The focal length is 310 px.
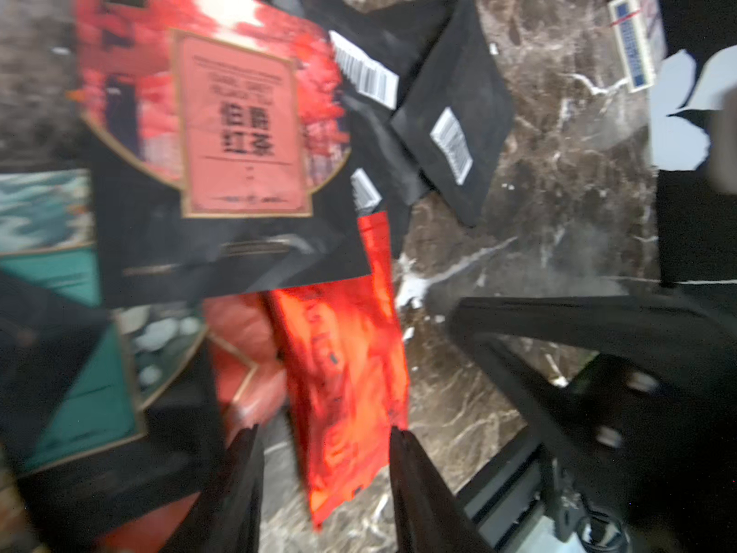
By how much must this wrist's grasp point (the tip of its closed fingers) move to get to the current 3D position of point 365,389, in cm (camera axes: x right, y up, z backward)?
(0.9, 0.8, -2.2)

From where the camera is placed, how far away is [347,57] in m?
0.121

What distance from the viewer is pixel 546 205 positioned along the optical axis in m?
0.241

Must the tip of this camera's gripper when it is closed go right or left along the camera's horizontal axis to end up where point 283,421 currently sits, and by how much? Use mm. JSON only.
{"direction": "left", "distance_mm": 21}

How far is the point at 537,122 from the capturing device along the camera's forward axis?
23.1cm

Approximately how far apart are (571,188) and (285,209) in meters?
0.258

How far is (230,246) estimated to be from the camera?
0.085m

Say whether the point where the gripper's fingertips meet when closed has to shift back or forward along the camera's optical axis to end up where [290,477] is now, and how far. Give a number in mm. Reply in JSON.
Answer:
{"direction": "forward", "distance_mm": 20}

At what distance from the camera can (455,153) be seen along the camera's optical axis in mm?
166

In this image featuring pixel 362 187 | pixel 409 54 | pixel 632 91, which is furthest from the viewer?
pixel 632 91

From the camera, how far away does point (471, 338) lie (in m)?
0.135

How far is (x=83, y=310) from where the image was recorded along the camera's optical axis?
0.068 m

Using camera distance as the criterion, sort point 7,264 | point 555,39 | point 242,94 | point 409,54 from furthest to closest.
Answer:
point 555,39 > point 409,54 > point 242,94 > point 7,264

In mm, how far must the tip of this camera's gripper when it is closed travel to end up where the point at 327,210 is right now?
71

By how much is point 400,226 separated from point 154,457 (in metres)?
0.122

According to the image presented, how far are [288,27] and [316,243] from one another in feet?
0.230

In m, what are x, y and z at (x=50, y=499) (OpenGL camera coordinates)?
(-0.079, -0.052, -0.069)

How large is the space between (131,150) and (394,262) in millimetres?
107

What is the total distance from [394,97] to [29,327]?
144 mm

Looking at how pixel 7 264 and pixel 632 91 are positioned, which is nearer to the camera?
pixel 7 264

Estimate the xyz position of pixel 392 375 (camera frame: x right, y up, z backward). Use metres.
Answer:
(0.009, -0.037, -0.128)

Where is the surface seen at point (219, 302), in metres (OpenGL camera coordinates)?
(-0.046, -0.008, -0.091)

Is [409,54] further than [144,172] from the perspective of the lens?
Yes

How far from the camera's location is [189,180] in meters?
0.078

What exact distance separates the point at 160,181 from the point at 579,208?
1.003ft

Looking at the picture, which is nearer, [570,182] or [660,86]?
[570,182]

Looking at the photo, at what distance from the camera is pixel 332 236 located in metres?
0.107
